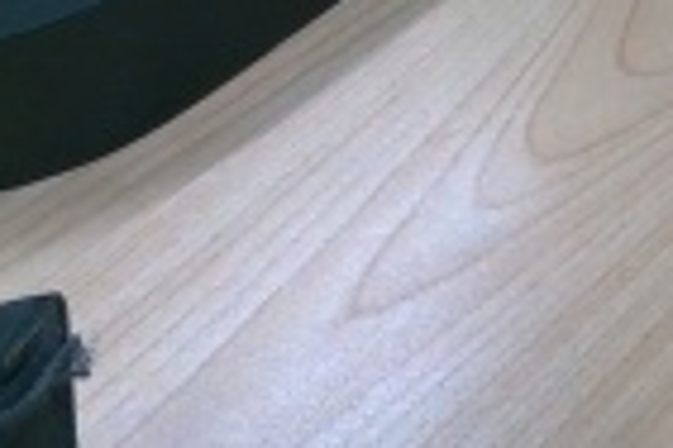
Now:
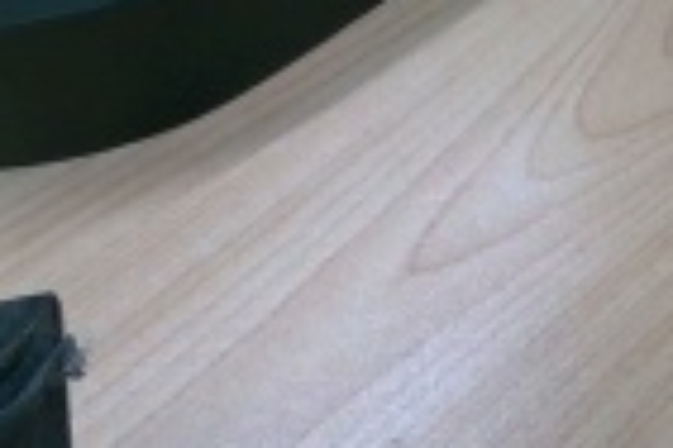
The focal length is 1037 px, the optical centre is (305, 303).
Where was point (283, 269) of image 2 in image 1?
[217, 314]
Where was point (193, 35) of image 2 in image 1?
[115, 60]
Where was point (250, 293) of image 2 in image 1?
[181, 342]
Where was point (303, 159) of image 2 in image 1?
[238, 190]
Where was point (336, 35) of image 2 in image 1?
[273, 51]
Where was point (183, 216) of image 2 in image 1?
[110, 257]
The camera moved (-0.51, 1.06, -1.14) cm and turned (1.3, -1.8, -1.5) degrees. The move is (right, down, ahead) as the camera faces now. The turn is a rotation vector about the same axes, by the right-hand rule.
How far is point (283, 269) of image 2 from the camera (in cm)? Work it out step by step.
Same point in image 1: (217, 314)
Lens distortion: small
Corrected for the turn = (217, 314) rotated by (-1.3, 1.8, 1.5) degrees = (249, 336)
Shift in y = 336 - 269 = 67 px
Pixels from centre = 336 - 303 = 33 px
Depth = (focal length * move down - pixels from centre * move ahead) / shift = (1037 * 1.06 - 33 * (-1.14)) / 67 = (1099.22 - (-37.62)) / 67 = 1136.84 / 67 = 17.0 cm
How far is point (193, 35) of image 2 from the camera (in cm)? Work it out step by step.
Same point in image 1: (115, 60)
Lens distortion: small
Corrected for the turn = (115, 60) rotated by (-1.3, 1.8, 1.5) degrees = (155, 81)
Shift in y = 81 - 35 = 46 px
Pixels from centre = 81 - 303 = -222 px
Depth = (focal length * move down - pixels from centre * move ahead) / shift = (1037 * 1.06 - (-222) * (-1.14)) / 46 = (1099.22 - 253.08) / 46 = 846.14 / 46 = 18.4 cm
